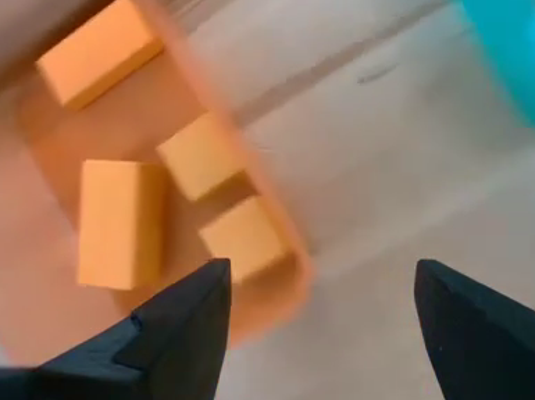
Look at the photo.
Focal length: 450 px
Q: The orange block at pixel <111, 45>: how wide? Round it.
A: 0.03 meters
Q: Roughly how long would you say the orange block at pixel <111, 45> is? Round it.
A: 0.06 meters
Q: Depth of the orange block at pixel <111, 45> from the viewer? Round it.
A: 0.22 meters
